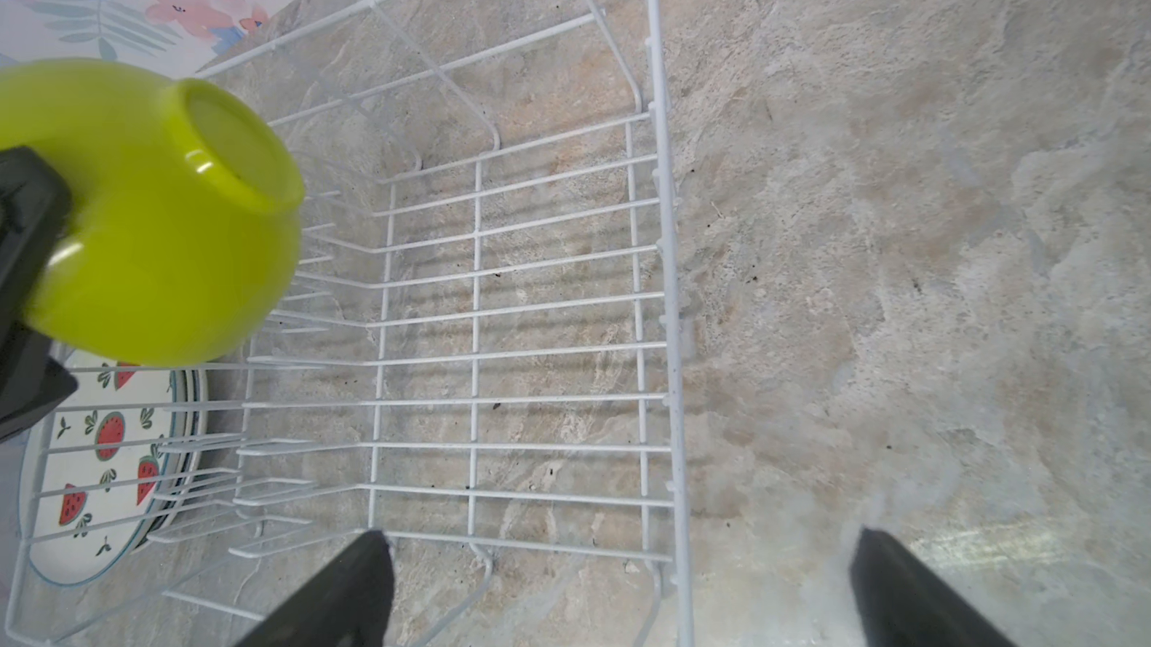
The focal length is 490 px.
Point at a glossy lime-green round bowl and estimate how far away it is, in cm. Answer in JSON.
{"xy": [173, 262], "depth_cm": 15.9}
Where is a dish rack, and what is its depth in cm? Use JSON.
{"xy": [449, 401], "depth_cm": 33.8}
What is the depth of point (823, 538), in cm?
24.0
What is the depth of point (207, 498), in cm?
42.6
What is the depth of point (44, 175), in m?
0.136
